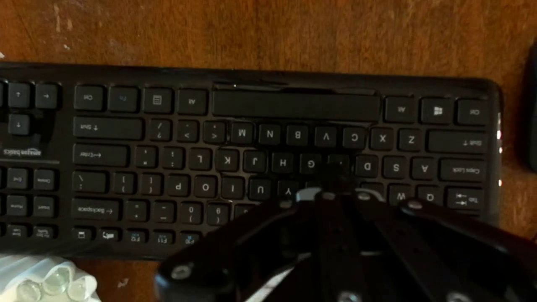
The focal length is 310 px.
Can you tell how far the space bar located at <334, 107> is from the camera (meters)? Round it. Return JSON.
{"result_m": 0.21}

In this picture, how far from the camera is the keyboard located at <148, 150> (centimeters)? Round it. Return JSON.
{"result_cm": 21}

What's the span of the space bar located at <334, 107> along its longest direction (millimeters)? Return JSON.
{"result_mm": 112}

